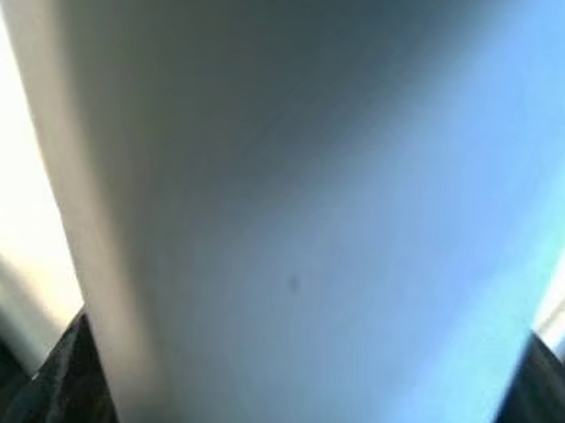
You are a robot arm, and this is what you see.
Input: How much distance separates the camera from the leg at column 301, row 210? Answer in mm. Tell me briefly.
Output: It's roughly 53 millimeters from the lens.
Input: Please report the distance between the lens and the spot at pixel column 545, row 384. Answer in mm. Tell me briefly.
Output: Maybe 64 millimeters.
Input: Is the camera more than 80 millimeters away from the spot at pixel column 399, row 412? (yes/no)
Output: no
Input: What's the z-distance of the spot at pixel column 248, row 160 from the camera? Answer in mm. Tell me briefly.
Output: It's about 51 millimeters away.
